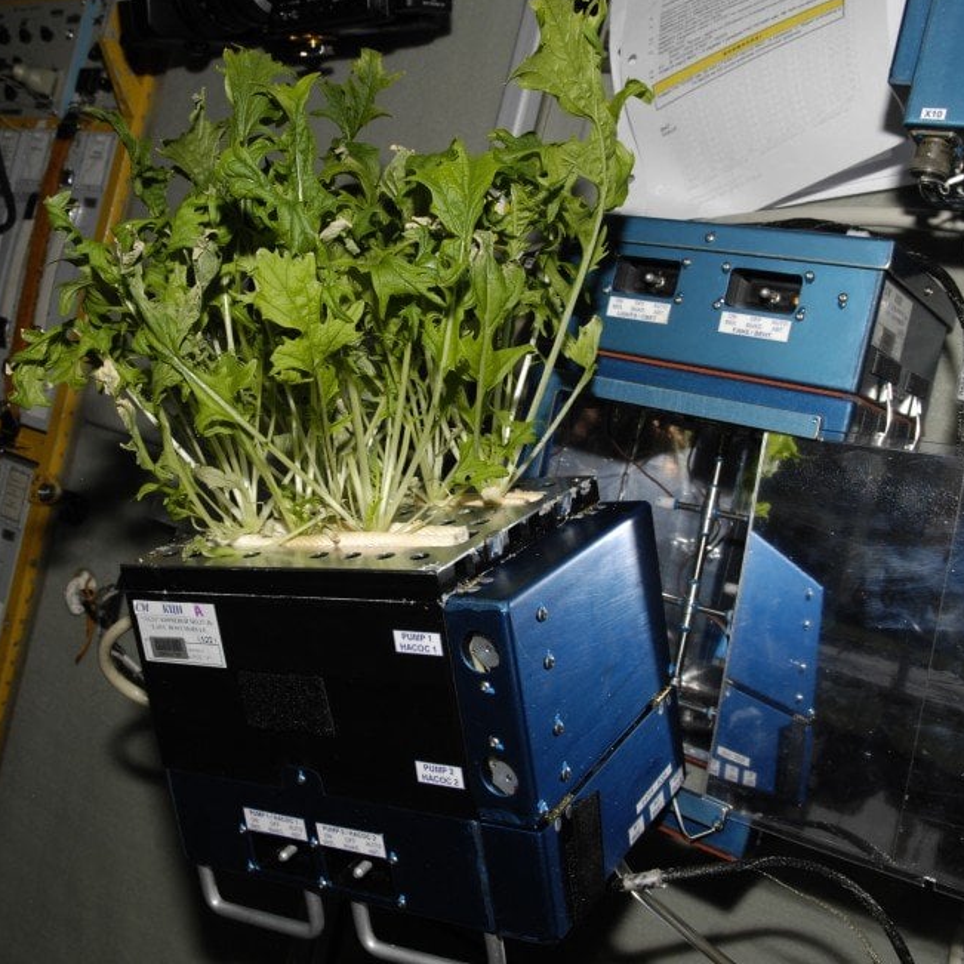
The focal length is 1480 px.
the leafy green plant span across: 34.4cm
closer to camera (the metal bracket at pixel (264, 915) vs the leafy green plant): the leafy green plant
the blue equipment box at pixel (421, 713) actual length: 26.1cm
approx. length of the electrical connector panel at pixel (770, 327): 18.7cm
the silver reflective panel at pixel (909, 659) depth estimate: 74.9cm
